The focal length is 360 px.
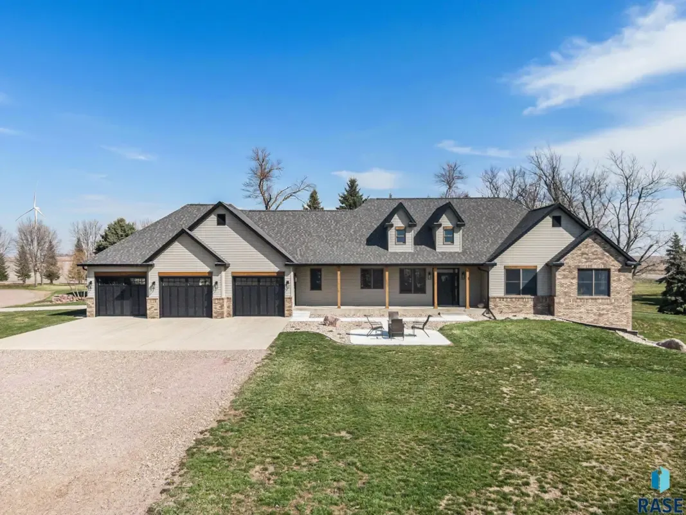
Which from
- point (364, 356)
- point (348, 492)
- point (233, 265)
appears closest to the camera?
point (348, 492)

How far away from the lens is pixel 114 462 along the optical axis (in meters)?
6.27

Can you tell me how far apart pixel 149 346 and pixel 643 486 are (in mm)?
15291

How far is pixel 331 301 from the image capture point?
76.4ft

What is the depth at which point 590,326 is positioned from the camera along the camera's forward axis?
18.2 metres

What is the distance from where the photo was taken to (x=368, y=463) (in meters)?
6.15

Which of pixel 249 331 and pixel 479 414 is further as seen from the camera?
pixel 249 331

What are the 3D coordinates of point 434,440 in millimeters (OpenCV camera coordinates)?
(1755, 3492, 6945)

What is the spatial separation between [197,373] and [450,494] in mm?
8251

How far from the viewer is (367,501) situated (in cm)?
520

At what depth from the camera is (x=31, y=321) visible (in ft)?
67.5

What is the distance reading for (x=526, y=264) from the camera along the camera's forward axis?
2116 cm

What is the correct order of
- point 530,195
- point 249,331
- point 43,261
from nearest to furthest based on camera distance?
point 249,331
point 530,195
point 43,261

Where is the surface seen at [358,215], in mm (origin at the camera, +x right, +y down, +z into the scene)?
(1098, -2951, 25891)

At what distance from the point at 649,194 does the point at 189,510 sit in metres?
51.5

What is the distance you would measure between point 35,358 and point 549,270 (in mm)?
24387

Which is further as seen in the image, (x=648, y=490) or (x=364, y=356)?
(x=364, y=356)

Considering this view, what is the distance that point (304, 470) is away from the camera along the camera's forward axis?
235 inches

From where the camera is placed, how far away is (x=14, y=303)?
3225cm

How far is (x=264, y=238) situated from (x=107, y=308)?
33.2ft

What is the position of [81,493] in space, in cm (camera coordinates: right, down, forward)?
(-390, 351, 542)

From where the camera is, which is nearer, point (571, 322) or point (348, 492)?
point (348, 492)

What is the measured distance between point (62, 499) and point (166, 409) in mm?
3192
